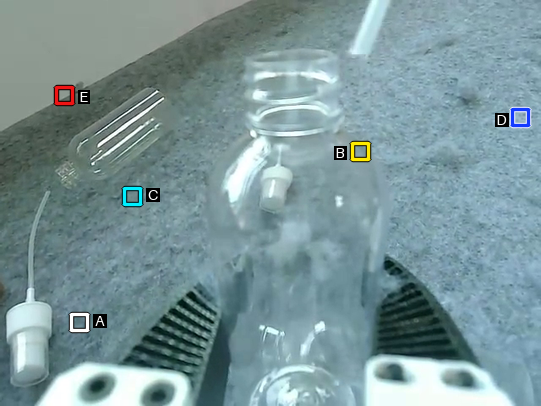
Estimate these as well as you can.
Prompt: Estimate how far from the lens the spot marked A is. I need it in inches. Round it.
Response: 9

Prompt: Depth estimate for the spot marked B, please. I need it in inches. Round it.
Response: 11

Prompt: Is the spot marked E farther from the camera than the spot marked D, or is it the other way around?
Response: spot marked E

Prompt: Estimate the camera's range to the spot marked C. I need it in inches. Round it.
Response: 12

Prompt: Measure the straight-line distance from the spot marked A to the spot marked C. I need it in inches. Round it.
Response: 4

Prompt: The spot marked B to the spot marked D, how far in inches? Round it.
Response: 5

